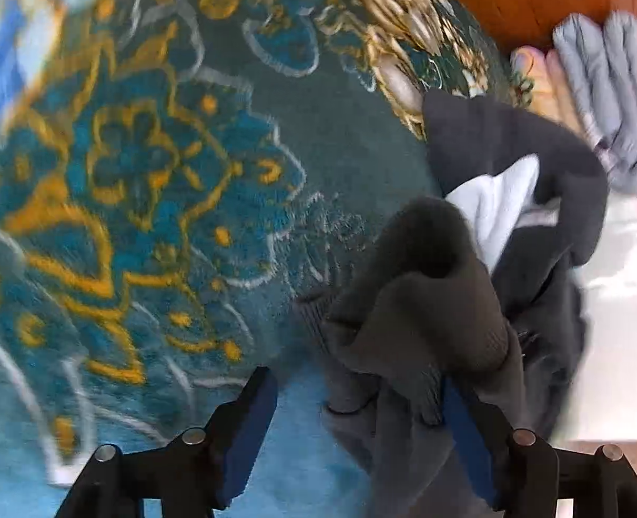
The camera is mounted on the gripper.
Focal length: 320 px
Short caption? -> Gripper with dark clothing on a patterned blanket
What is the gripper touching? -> Its right finger is touching a dark grey knit garment.
What's the distance from my viewpoint to the blanket at pixel (140,180)? Answer in a sentence. -> The blanket at pixel (140,180) is at a depth of 3.8in.
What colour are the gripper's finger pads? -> Dark blue
Depth to the point at pixel (418,317), please. Answer in a sentence. -> Seen from the camera, the point at pixel (418,317) lies at a depth of 4.1in.
How far is the point at pixel (418,317) away from the blanket at pixel (140,180)? Answer in a sentence. -> In the real scene, the point at pixel (418,317) and the blanket at pixel (140,180) are separated by 4.2in, point to point.
